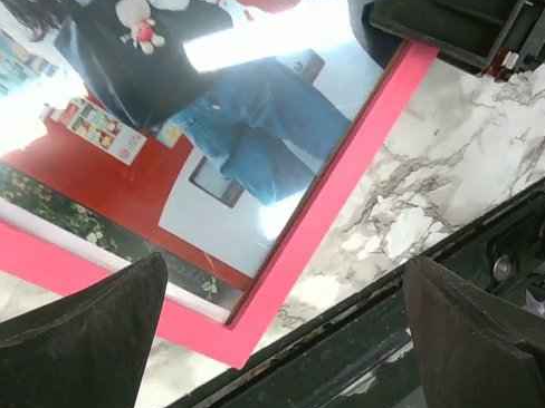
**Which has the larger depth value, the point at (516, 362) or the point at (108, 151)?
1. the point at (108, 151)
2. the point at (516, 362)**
1. the point at (108, 151)

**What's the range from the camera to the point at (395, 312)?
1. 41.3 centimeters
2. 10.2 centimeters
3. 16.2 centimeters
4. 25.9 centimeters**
1. 41.3 centimeters

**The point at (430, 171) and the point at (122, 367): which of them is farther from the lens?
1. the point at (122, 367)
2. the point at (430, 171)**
2. the point at (430, 171)

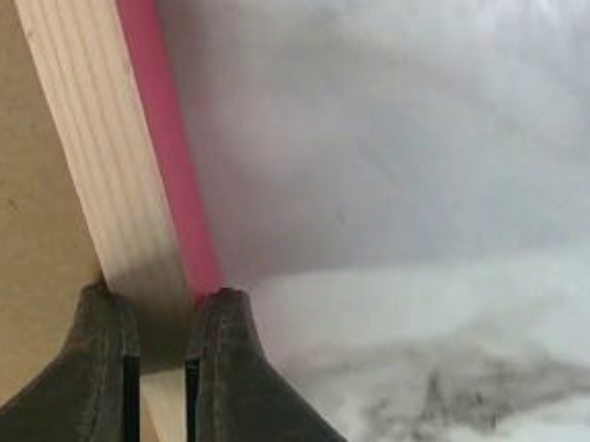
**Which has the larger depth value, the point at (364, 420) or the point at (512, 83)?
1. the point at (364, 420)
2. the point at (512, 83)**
1. the point at (364, 420)

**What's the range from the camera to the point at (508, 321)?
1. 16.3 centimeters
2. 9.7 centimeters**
1. 16.3 centimeters

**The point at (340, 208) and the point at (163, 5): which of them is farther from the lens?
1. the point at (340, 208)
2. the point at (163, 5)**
1. the point at (340, 208)

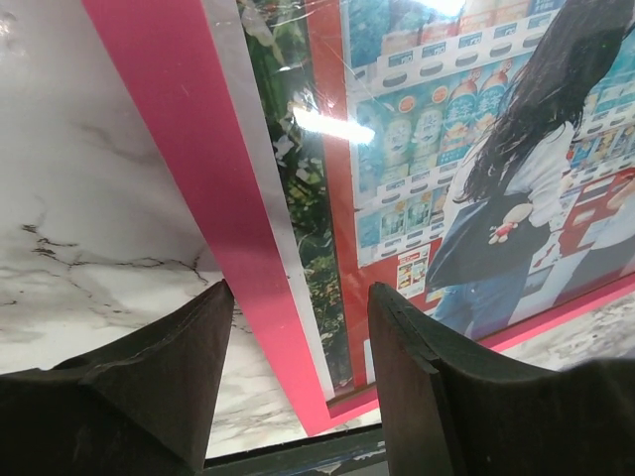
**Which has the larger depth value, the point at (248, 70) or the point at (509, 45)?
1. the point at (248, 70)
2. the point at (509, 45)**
2. the point at (509, 45)

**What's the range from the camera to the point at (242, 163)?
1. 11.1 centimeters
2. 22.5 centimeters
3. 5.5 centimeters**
1. 11.1 centimeters

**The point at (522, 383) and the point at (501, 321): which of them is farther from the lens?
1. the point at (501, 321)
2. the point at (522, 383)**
1. the point at (501, 321)

